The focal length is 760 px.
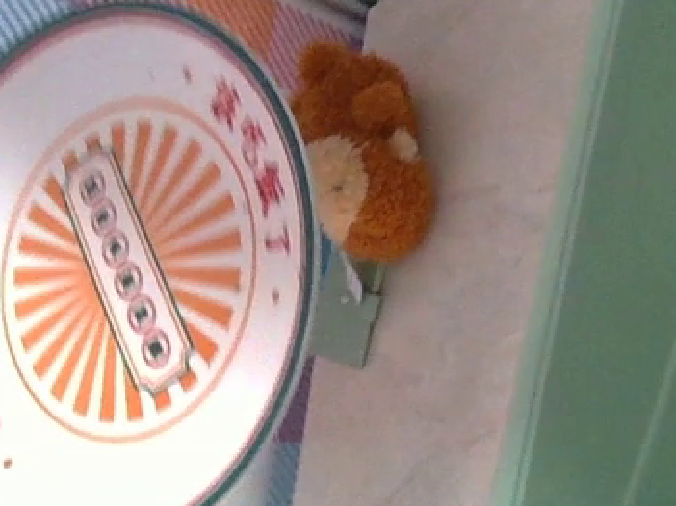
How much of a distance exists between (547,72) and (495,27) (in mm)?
84

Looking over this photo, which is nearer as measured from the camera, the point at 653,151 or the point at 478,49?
the point at 653,151

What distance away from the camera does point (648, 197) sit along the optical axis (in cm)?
21.5

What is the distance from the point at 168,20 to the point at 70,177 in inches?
2.67

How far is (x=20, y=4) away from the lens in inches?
25.91

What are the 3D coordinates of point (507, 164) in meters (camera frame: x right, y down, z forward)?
(0.121, -0.063, 0.531)

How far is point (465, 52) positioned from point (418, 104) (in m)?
0.064

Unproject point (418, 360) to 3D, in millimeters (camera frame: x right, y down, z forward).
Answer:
(62, 81, 568)

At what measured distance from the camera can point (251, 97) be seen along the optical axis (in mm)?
226

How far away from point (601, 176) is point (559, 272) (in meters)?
0.030

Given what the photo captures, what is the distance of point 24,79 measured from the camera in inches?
10.90

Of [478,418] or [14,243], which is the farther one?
[478,418]

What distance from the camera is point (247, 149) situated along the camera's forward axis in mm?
228

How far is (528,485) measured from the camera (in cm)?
20.0

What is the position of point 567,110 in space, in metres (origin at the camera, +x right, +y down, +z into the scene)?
(0.152, -0.095, 0.490)

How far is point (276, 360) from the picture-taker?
0.210 meters

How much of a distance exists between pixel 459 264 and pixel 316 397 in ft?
0.688

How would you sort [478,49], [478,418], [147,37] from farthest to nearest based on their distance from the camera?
[478,49] > [478,418] > [147,37]

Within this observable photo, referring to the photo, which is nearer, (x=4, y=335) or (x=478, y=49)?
(x=4, y=335)

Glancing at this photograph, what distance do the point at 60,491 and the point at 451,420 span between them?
12.66 inches

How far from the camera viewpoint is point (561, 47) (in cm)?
50.8

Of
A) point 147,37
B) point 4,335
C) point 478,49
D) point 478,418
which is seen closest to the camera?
point 147,37

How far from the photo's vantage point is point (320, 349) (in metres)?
0.670
